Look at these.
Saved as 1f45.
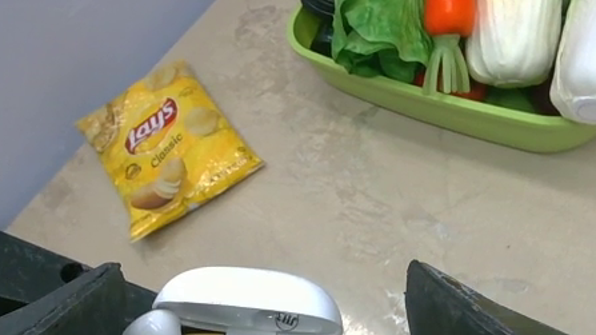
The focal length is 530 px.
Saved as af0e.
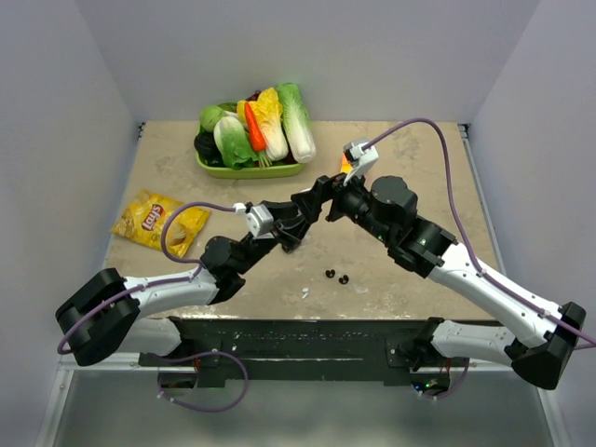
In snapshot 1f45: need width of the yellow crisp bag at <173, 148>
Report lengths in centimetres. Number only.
16.4
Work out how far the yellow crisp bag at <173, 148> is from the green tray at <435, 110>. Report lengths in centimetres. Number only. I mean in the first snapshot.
30.2
